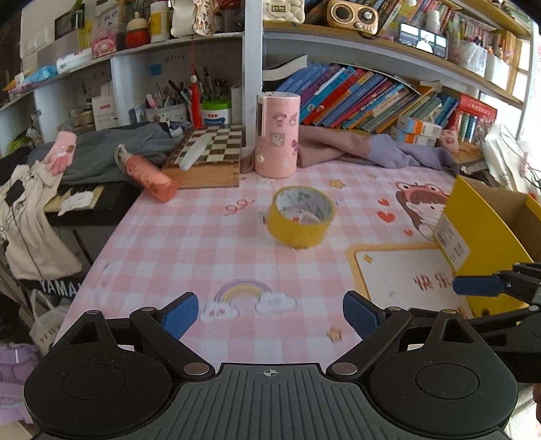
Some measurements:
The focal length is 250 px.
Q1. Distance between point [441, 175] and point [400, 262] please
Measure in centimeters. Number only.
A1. 43.9

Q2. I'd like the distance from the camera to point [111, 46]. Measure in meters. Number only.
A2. 0.456

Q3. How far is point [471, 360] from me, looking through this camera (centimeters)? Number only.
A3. 5.0

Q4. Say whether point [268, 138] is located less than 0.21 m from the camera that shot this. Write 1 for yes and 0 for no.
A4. 0

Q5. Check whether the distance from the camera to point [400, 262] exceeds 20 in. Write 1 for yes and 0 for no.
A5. 0

